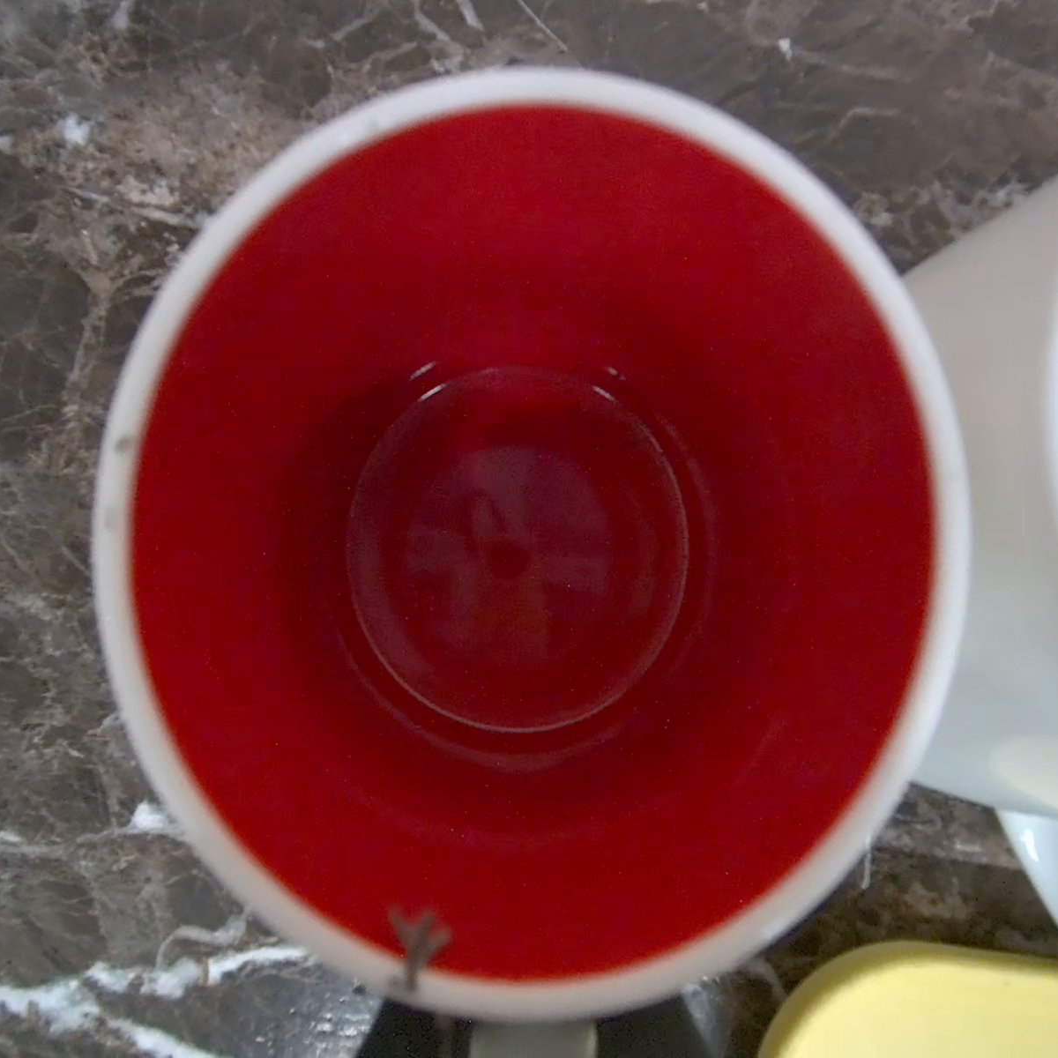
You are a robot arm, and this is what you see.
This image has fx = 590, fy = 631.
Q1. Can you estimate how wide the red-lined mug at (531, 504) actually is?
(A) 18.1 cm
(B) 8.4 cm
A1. B

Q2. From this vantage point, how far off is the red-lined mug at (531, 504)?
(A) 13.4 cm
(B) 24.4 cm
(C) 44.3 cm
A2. A

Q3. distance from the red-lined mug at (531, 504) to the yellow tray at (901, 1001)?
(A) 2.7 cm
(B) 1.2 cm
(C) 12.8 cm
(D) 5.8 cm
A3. C

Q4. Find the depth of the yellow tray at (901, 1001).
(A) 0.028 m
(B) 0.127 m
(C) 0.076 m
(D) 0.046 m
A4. B

